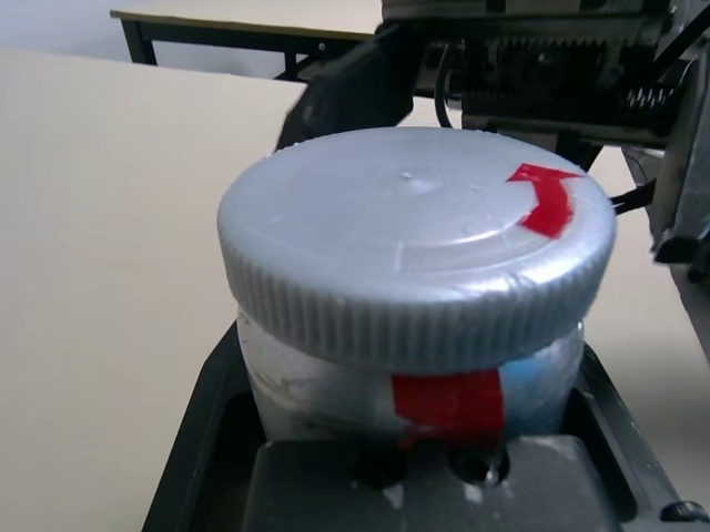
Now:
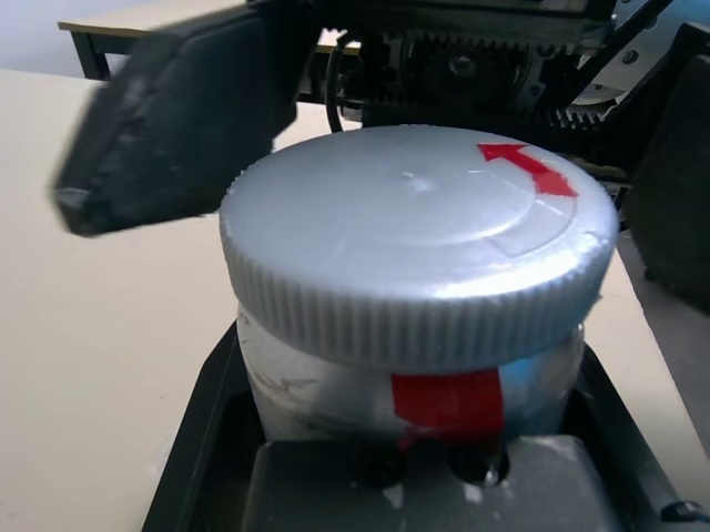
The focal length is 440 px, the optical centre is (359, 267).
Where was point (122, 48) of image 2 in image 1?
[168, 35]
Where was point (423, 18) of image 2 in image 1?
moved
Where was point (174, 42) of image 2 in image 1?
moved
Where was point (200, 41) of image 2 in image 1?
moved
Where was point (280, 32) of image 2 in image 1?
moved
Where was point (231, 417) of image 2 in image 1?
on the gripper
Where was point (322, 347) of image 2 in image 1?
on the gripper
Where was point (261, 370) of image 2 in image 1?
on the gripper
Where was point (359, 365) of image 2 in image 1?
on the gripper
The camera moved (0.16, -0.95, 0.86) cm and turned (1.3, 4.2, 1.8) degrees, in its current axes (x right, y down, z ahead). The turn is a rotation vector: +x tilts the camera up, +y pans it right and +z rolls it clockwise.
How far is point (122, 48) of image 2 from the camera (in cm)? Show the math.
Match in image 1: (168, 35)
Lens distortion: small
Without the rotation = (168, 35) rotated by (-1.3, -4.2, -1.8) degrees = (124, 46)
Disparity in x = 124 - 122 = 2 px, too small to triangulate
Depth by eye ≈ 137.7 cm
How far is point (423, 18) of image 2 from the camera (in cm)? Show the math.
Match in image 1: it moved, so can't triangulate
Depth by eye ≈ 10.9 cm
